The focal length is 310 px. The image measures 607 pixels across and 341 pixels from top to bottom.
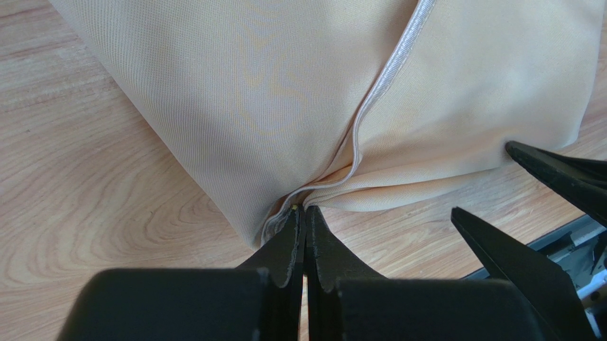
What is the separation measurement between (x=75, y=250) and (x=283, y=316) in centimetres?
12.6

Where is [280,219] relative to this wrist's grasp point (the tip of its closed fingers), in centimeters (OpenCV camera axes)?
(-1.2, 0.3, -0.1)

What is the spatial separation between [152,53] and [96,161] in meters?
0.048

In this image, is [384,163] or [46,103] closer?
[46,103]

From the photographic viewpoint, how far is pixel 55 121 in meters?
0.105

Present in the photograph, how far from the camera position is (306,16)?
116mm

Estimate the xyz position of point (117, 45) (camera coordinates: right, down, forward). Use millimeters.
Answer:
(-62, -41, 99)

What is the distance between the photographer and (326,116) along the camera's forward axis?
0.138 meters

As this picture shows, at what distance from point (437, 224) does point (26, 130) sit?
229 mm

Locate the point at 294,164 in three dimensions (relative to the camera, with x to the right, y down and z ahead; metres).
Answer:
(-0.006, -0.004, 0.141)

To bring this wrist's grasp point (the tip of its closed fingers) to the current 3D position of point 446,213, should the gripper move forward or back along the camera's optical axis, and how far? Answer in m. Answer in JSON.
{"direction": "forward", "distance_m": 0.070}

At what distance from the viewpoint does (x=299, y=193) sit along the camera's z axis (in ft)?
0.484

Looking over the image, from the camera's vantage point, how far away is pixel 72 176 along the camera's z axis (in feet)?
0.380

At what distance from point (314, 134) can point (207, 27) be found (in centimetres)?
6.1

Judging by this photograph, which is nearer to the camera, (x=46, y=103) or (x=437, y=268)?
(x=46, y=103)

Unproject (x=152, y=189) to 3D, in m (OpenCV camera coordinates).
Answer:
(-0.066, 0.007, 0.130)

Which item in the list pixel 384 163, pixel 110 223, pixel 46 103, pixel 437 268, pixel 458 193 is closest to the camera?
pixel 46 103

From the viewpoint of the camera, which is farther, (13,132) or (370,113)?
(370,113)

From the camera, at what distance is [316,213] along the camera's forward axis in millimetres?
128

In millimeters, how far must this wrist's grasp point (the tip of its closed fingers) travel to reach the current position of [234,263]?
52

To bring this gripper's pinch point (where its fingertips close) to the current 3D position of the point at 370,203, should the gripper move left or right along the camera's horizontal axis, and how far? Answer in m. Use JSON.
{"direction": "right", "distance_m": 0.035}

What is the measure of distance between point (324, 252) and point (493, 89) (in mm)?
147

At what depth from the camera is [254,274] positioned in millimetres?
33

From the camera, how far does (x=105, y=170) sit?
11.9 centimetres

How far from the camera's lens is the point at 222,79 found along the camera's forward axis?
0.116m

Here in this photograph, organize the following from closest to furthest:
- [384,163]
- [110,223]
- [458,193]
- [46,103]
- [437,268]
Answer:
[46,103] → [110,223] → [384,163] → [458,193] → [437,268]

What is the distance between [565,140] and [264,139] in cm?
22.3
